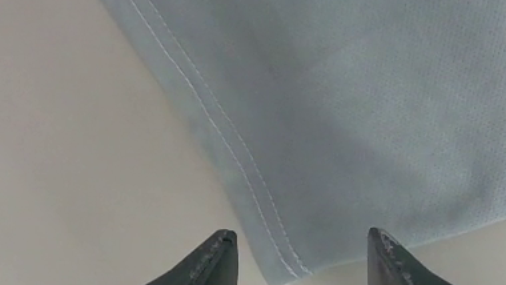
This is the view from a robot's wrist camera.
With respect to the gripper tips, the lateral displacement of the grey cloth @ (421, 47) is forty-two millimetres right.
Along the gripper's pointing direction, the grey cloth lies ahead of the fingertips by sixty-nine millimetres.
